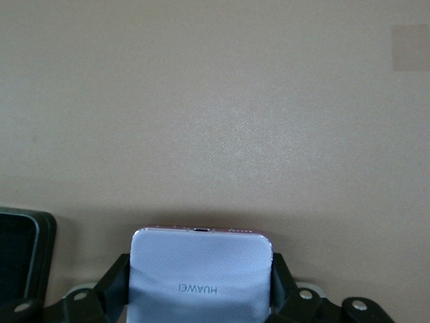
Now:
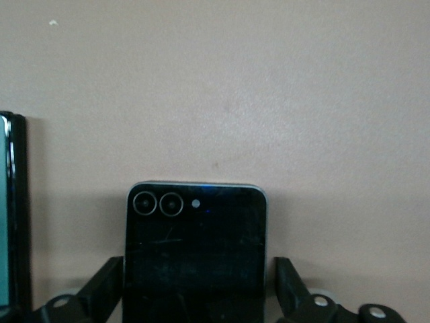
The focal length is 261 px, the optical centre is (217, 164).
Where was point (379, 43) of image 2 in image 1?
[184, 89]
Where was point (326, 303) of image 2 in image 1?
on the gripper
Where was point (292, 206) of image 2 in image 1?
[83, 236]
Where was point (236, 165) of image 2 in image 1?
[37, 192]
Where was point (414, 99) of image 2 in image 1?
[210, 144]
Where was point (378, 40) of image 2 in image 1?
[183, 86]
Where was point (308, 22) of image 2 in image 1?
[120, 65]
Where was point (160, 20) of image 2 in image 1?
out of view
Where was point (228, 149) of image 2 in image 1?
[32, 177]
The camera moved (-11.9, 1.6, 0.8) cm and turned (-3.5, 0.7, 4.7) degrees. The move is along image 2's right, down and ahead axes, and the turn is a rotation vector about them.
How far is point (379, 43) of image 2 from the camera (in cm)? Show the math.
Same point in image 1: (184, 89)
Lens distortion: small
Without the rotation = (184, 89) rotated by (3.5, -0.7, -4.7) degrees = (173, 74)
Shift in x = 173 − 379 = -206 px
Pixels from centre = 173 − 217 = -44 px
Depth = (focal length × move right − pixels from centre × move ahead) ÷ shift = (261 × (-11.9) − (-44) × 0.8) ÷ (-206) = (-3105.9 − (-35.2)) ÷ (-206) = -3070.7 ÷ (-206) = 14.9 cm
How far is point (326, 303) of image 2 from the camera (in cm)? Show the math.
Same point in image 1: it moves with the camera, so can't triangulate
Depth ≈ 10.1 cm
